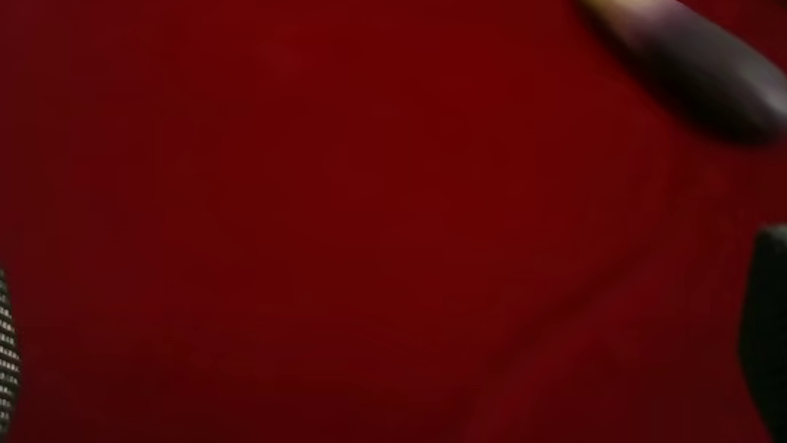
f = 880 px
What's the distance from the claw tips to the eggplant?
41.7 cm.

